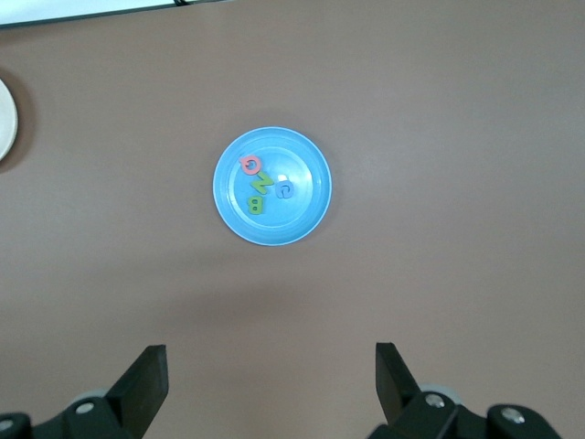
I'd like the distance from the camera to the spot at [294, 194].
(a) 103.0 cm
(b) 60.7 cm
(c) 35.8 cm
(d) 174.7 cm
(b) 60.7 cm
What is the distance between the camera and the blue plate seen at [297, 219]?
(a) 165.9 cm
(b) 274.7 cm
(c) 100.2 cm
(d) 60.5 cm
(d) 60.5 cm
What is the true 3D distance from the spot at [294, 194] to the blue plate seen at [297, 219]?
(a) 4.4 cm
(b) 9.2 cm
(a) 4.4 cm
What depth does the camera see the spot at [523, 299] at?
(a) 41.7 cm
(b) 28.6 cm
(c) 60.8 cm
(c) 60.8 cm
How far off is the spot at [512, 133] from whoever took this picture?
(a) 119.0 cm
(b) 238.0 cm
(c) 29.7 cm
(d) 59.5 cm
(d) 59.5 cm
